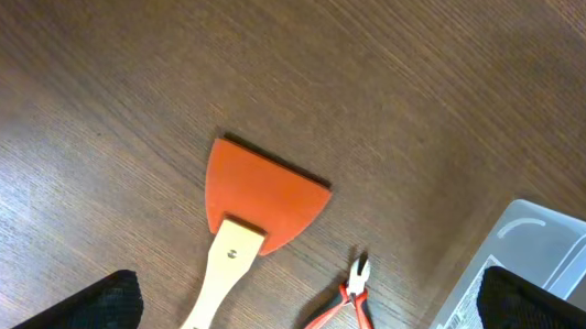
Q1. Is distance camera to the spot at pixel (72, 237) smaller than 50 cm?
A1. Yes.

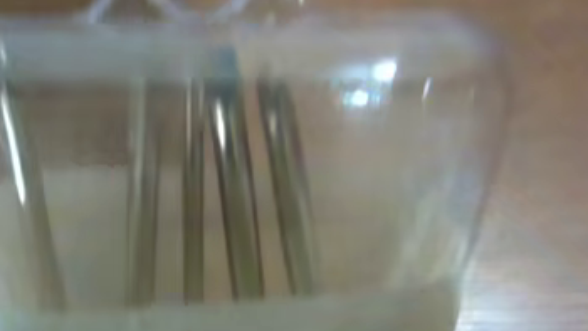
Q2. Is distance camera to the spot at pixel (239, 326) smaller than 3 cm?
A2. No.

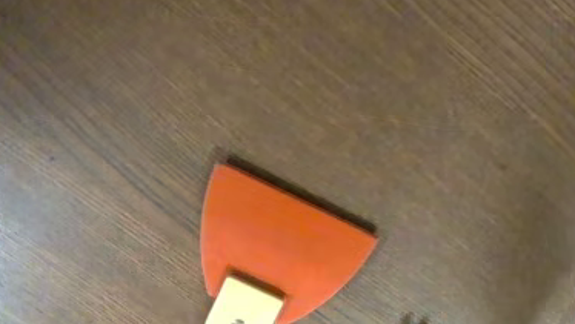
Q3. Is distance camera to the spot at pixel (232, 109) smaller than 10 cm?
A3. No.

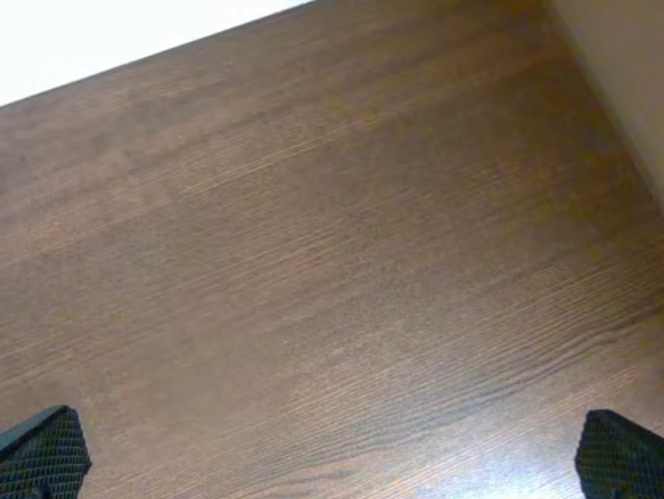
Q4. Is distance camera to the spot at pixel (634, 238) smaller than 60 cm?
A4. Yes.

